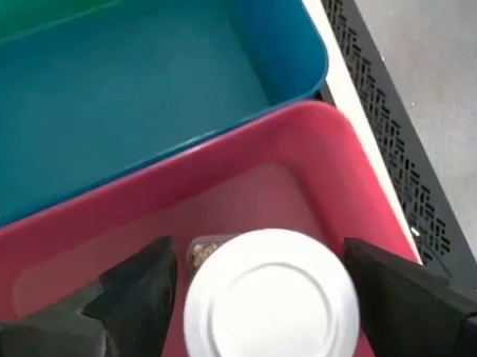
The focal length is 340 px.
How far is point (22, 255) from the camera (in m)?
0.15
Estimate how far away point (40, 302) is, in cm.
17.7
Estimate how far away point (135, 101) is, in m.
0.20
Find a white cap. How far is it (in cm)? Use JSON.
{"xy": [206, 317], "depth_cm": 8.2}
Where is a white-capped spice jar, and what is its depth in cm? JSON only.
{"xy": [270, 306], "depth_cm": 8.2}
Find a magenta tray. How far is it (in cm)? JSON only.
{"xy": [236, 195], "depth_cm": 19.2}
